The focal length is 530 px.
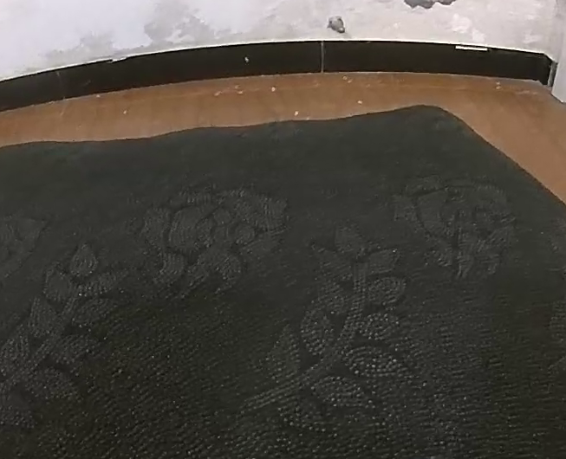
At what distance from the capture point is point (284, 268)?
31.2cm

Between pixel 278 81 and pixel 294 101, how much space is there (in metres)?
0.137

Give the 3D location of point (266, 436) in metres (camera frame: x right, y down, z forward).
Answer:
(-0.006, 0.093, 0.228)

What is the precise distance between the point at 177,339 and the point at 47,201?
17.2 centimetres

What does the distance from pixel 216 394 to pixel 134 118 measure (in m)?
1.277

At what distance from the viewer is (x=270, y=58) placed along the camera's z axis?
1565mm

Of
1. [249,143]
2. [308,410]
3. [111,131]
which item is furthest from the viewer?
[111,131]

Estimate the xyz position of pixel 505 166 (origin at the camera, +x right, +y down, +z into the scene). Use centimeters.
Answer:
(18.4, -5.7, 41.1)

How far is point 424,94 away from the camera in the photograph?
152.6cm

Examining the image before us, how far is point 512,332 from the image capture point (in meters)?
0.277

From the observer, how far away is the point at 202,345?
0.267 m

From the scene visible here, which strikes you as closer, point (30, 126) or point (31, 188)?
point (31, 188)

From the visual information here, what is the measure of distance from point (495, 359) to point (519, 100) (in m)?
1.537

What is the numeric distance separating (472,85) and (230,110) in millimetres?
797

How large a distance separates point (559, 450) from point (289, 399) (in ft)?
0.458

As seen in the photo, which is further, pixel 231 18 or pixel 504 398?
pixel 231 18

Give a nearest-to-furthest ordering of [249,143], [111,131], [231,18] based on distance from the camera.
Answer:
1. [249,143]
2. [111,131]
3. [231,18]

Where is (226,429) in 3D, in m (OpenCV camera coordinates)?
(-0.024, 0.091, 0.230)

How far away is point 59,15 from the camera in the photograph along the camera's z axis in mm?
1370

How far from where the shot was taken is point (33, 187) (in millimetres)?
381

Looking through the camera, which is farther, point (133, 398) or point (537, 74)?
point (537, 74)

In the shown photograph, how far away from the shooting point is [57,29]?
139.5 cm

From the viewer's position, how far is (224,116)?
4.587 ft
